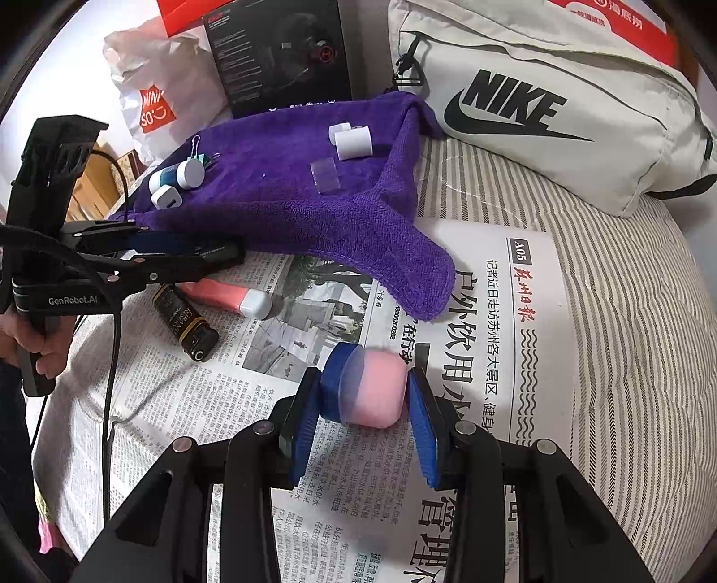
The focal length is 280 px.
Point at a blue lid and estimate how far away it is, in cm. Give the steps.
Pixel: (342, 351)
Opposite edges: (326, 419), (344, 342)
Apparent size = sqrt((344 - 326)**2 + (419 - 342)**2) = 79 px
Physical size ~ 3.4 cm
Depth = focal length * physical size / apparent size = 280 * 3.4 / 79 = 12.1 cm
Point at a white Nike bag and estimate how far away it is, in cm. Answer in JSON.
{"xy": [568, 130], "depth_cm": 14.5}
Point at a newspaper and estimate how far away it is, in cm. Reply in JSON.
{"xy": [362, 517], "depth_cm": 9.1}
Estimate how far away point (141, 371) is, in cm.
14.2
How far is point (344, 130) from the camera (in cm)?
21.6
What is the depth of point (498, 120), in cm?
18.7
